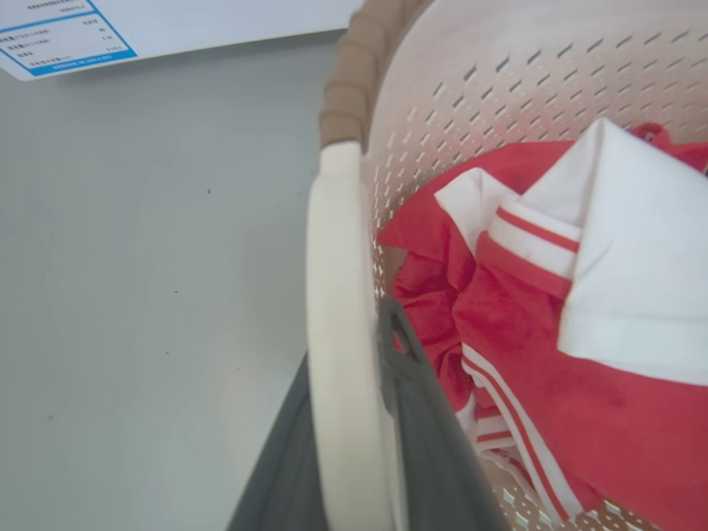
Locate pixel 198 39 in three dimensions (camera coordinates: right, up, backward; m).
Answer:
(-0.095, 0.139, -0.226)

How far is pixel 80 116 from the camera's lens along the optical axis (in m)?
0.260

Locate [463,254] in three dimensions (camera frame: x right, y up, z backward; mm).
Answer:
(49, 5, -161)

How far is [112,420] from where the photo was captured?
23.5 centimetres

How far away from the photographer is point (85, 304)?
9.61 inches

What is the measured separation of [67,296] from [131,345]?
0.056 m

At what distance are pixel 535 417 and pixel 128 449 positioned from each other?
249mm

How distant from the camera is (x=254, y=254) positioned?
9.77 inches

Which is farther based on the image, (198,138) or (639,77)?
(198,138)

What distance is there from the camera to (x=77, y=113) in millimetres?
260

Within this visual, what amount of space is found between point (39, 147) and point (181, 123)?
0.338ft

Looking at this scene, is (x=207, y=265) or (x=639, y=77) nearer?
(x=639, y=77)

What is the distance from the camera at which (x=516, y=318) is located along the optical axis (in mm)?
138

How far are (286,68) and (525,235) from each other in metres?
0.216

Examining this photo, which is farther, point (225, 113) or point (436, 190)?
point (225, 113)

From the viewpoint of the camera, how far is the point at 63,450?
23.2 centimetres

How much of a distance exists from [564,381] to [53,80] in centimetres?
36.8

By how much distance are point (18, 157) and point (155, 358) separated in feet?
0.576

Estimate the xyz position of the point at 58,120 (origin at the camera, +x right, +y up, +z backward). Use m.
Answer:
(-0.210, 0.103, -0.260)

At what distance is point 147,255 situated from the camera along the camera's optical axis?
24.8cm

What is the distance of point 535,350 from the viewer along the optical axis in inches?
5.22
